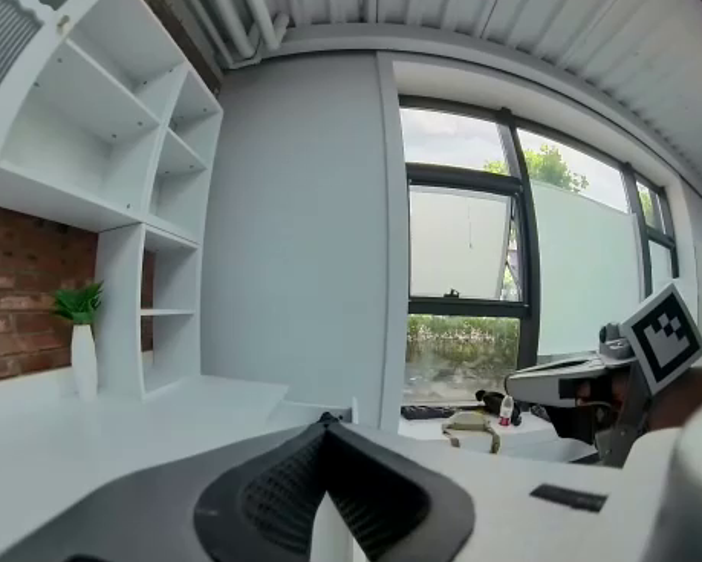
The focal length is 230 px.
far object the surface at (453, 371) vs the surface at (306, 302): the surface at (453, 371)
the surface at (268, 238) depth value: 1121 millimeters
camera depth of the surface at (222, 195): 1150 millimeters
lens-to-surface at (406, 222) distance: 1133 millimeters
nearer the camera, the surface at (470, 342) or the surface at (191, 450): the surface at (191, 450)
